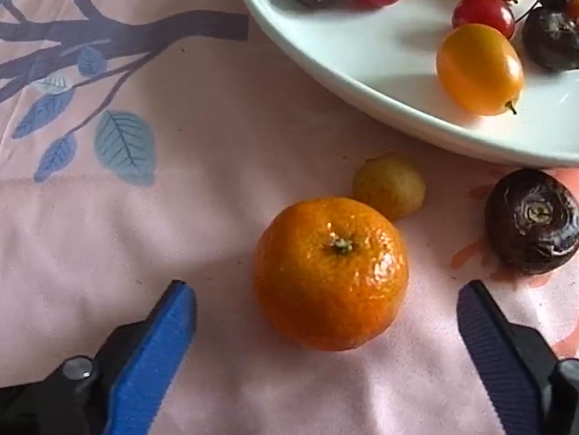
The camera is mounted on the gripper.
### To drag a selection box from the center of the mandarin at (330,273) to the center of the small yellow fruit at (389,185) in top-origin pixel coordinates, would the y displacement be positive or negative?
negative

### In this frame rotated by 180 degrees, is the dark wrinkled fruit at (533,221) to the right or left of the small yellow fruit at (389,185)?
left

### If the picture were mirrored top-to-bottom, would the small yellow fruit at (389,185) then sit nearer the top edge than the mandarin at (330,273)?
no

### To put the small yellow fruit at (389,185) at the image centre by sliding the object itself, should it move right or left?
left

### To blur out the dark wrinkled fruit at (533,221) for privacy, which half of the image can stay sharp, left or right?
left

